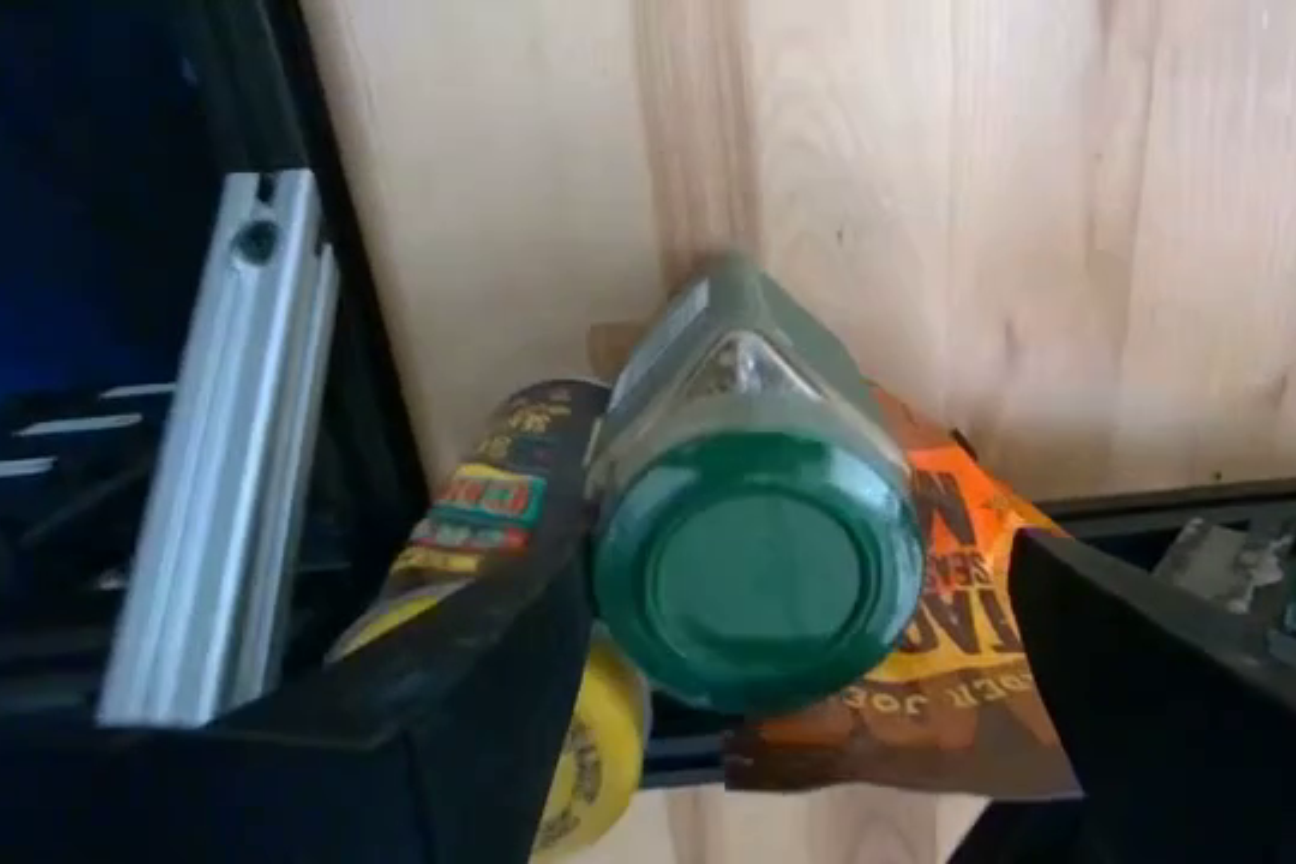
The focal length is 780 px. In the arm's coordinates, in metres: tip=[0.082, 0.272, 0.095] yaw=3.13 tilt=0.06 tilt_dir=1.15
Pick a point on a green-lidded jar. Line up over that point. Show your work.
Green-lidded jar: pixel (757, 548)
Going straight down, the gripper lands at: (821, 564)
Offset right in the picture ≈ -0.008 m
Offset up in the picture ≈ 0.008 m
Picture right, in the arm's axes = (cos(yaw), sin(yaw)) = (cos(3.13), sin(3.13)) = (-1.000, 0.012)
Picture up, in the arm's axes = (-sin(yaw), cos(yaw)) = (-0.012, -1.000)
Move = offset right × picture right + offset up × picture up = -0.008 × (-1.000, 0.012) + 0.008 × (-0.012, -1.000) = (0.008, -0.008) m
Goal = tip + move = (0.082, 0.272) + (0.008, -0.008) = (0.090, 0.264) m
Distance to move = √(0.008² + (-0.008)²) = 0.011 m
Already lined up (within 0.02 m)? 0.011 < 0.02, so yes
